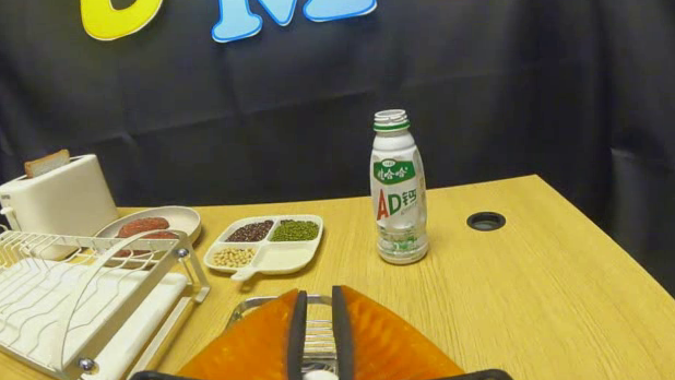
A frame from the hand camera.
Tell me the distance from the camera to the small bottle. Reply in plain English.
The distance between the lens and the small bottle is 0.371 m.

How wide does the hand have to open to take the small bottle? Reply in plain English.
To fit around the small bottle, the fingers should spread 0.060 m.

